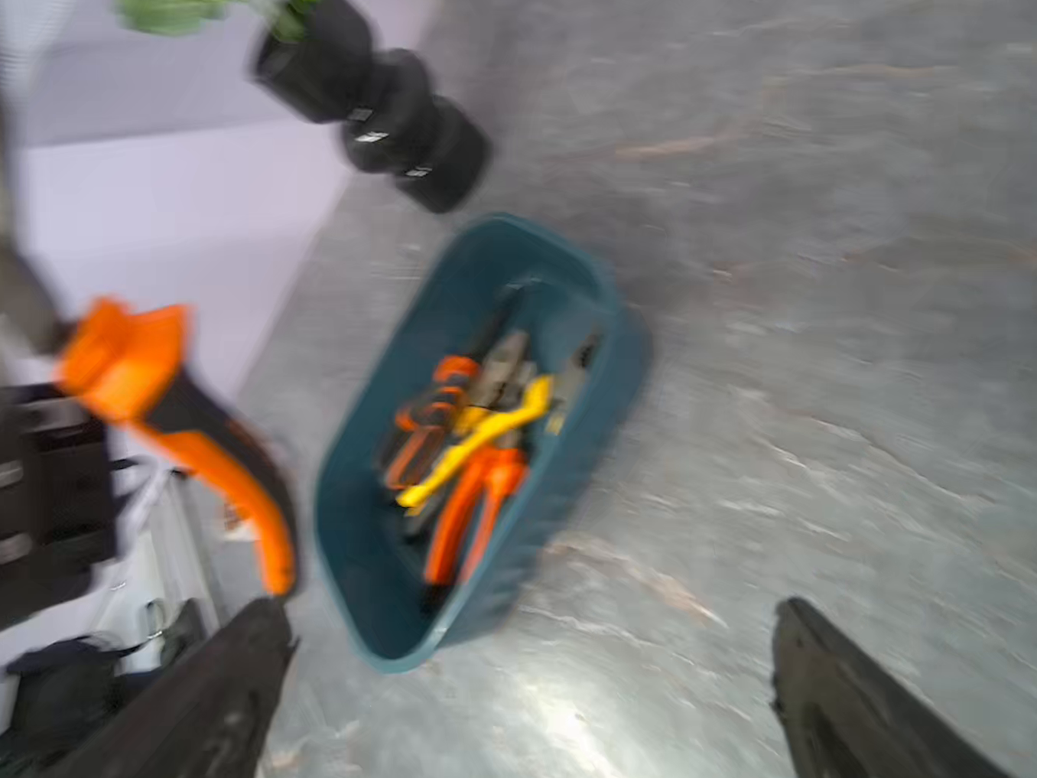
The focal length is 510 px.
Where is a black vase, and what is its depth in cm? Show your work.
Pixel: (407, 134)
Edge pixels: (342, 142), (417, 56)
Size in the image = √((417 - 342)² + (142 - 56)²) = 114 px
Actual size ≈ 8.9 cm
Distance from the camera = focal length × actual size / size in the image = 510 × 8.9 / 114 = 39.8 cm
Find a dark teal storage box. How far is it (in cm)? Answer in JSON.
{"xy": [505, 252], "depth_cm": 36.0}
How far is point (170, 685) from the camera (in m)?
0.070
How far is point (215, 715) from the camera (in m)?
0.077
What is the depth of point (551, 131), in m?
0.432
